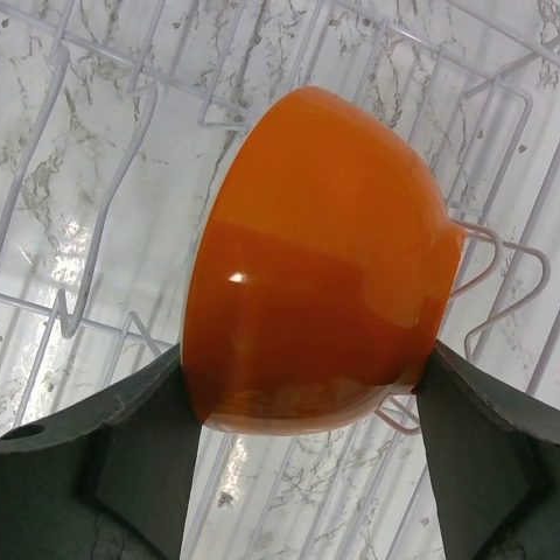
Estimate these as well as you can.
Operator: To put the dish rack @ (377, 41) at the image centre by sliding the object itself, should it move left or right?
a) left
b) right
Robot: a
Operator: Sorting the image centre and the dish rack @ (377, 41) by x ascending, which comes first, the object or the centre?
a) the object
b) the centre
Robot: b
